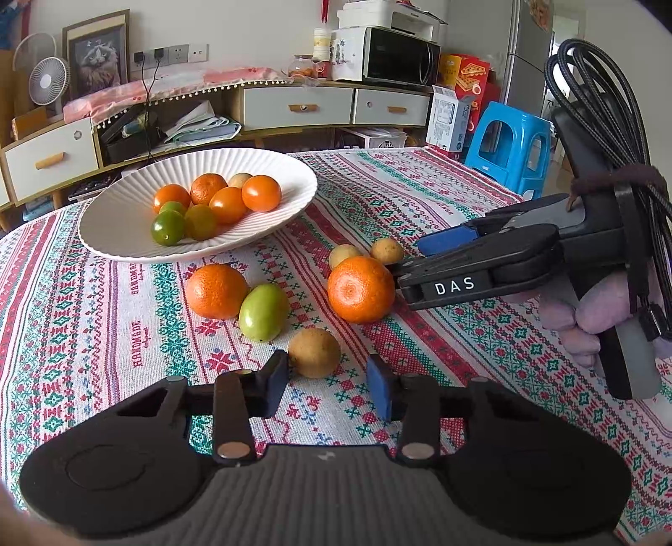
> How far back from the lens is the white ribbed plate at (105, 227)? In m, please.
0.207 metres
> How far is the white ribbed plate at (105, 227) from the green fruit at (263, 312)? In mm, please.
166 millimetres
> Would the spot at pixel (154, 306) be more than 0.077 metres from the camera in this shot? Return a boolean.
true
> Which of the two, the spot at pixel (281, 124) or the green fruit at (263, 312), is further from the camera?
the spot at pixel (281, 124)
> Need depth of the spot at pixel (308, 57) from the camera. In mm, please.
1108 millimetres
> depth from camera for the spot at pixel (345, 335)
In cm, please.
18.4 centimetres
